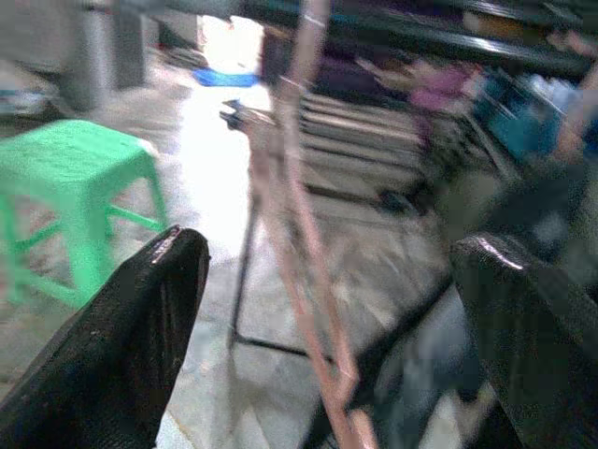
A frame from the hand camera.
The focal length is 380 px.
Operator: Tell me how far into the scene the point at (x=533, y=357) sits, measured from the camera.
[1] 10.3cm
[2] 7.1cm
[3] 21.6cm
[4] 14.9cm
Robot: [2] 7.1cm
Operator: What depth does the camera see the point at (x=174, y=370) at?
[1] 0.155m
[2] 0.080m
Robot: [2] 0.080m
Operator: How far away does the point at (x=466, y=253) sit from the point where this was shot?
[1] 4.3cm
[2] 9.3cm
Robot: [2] 9.3cm
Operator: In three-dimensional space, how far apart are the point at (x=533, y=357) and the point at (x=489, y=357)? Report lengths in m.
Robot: 0.015m
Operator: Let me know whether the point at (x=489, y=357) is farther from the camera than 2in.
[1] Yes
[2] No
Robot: [1] Yes
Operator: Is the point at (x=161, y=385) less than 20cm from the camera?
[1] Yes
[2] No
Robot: [1] Yes
